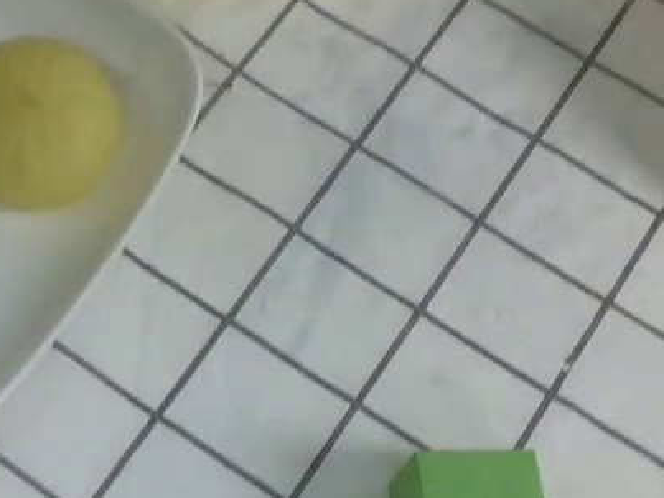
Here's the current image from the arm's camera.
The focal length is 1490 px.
- the camera and the spot at pixel (x=129, y=426) less than 0.2 meters apart?
= No.
- Depth ordering question: the spot at pixel (x=91, y=439) in front of the spot at pixel (x=598, y=40) relative to the camera?
= Yes.
- What's the z-distance of the spot at pixel (x=565, y=421) from the camera in metres?
= 0.480
- The spot at pixel (x=353, y=258) is how far from the spot at pixel (x=598, y=40) in metres?
= 0.130
- Estimate how far from the lens the spot at pixel (x=353, y=258) is. In metres, please.
= 0.491
- Report the depth value at the spot at pixel (x=340, y=264). In metres, please.
= 0.490
- Under 0.32 meters from the camera, the spot at pixel (x=572, y=202)?
= No.
- What distance is there between the spot at pixel (x=565, y=421) and the spot at pixel (x=340, y=264) in metres?
= 0.085
